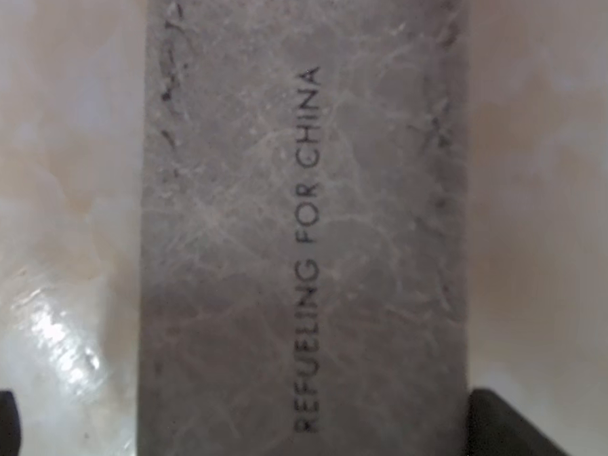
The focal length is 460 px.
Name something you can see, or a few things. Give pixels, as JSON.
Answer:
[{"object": "gray glasses case", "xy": [303, 106]}]

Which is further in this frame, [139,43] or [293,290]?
[139,43]

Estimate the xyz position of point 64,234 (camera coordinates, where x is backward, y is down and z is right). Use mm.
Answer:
(-118, 2, -66)

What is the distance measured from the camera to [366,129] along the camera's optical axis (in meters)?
0.090

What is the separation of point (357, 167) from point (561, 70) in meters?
0.075

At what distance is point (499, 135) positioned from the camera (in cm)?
12.9

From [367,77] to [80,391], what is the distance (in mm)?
106

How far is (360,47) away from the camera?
8.8cm

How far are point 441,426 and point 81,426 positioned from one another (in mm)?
91

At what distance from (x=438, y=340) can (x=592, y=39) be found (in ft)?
0.297

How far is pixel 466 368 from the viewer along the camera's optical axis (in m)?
0.099

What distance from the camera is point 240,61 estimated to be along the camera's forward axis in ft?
0.282

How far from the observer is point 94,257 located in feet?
0.394

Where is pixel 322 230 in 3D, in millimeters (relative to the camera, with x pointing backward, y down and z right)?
(-92, 0, 3)

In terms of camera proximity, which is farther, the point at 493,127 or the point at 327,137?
the point at 493,127

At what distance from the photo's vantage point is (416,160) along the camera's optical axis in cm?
9.2

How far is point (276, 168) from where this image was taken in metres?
0.089
